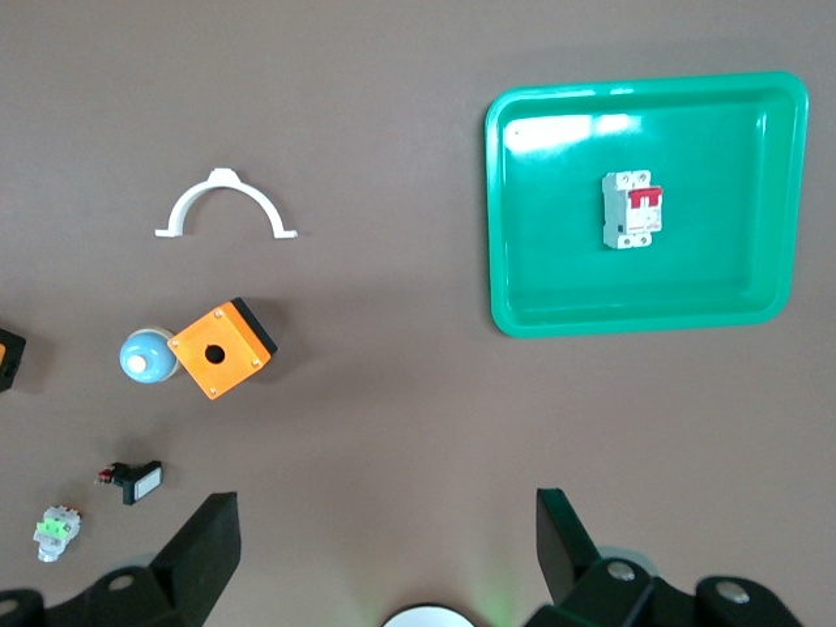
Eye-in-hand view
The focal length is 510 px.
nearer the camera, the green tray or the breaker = the breaker
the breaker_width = 61mm
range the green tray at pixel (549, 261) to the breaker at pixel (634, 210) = 109mm
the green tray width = 327mm
